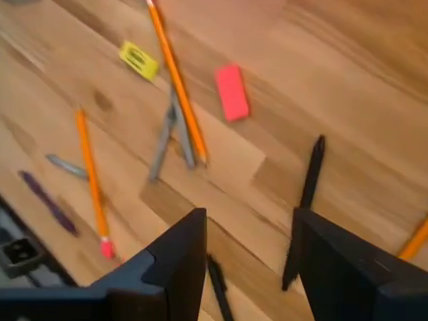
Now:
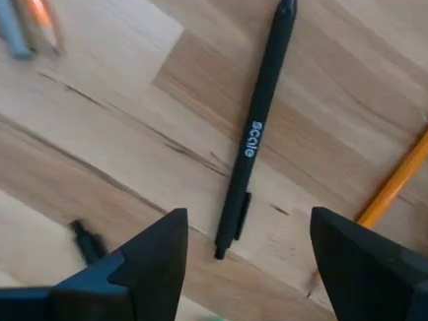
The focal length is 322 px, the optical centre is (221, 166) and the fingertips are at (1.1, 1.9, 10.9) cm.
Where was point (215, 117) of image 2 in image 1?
[283, 202]
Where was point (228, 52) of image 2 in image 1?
[290, 168]
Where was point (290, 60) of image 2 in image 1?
[325, 173]
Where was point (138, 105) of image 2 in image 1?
[243, 194]
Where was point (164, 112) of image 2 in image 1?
[255, 198]
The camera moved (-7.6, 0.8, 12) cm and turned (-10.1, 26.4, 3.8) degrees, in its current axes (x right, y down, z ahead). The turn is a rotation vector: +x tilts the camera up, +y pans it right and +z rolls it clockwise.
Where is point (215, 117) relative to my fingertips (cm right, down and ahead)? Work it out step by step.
Same point in image 1: (283, 202)
Lens distortion: small
Without the rotation = (283, 202) rotated by (10.1, -26.4, -3.8) degrees = (132, 145)
Shift in x = 132 - 215 = -83 px
Pixels from centre = 132 - 221 = -89 px
Depth = (focal length · move right - pixels from centre · move ahead) / shift = (322 · (-7.6) - (-89) · 12) / (-83) = (-2447.2 - (-1068)) / (-83) = -1379.2 / (-83) = 16.6 cm
Right of the camera = (x - centre x) · depth / focal length = (215 - 221) · 16.6 / 322 = -0.3 cm
Down from the camera = (y - centre y) · depth / focal length = (117 - 166) · 16.6 / 322 = -2.5 cm
From the fingertips = (right, down, depth) - fingertips = (-0.3, -2.5, 16.6) - (1.1, 1.9, 10.9) = (-1.4, -4.4, 5.7) cm
If I closed now, would that point be between the fingertips? no
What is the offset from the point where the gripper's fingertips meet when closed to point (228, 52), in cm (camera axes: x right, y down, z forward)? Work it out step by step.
Same point in image 1: (290, 168)
Lens distortion: small
Without the rotation = (290, 168) rotated by (10.1, -26.4, -3.8) degrees = (136, 110)
Shift in x = 136 - 228 = -92 px
Pixels from centre = 136 - 221 = -85 px
Depth = (focal length · move right - pixels from centre · move ahead) / shift = (322 · (-7.6) - (-85) · 12) / (-92) = (-2447.2 - (-1020)) / (-92) = -1427.2 / (-92) = 15.5 cm
Right of the camera = (x - centre x) · depth / focal length = (228 - 221) · 15.5 / 322 = 0.3 cm
Down from the camera = (y - centre y) · depth / focal length = (52 - 166) · 15.5 / 322 = -5.5 cm
From the fingertips = (right, down, depth) - fingertips = (0.3, -5.5, 15.5) - (1.1, 1.9, 10.9) = (-0.8, -7.4, 4.6) cm
If I closed now, would that point be between the fingertips? no
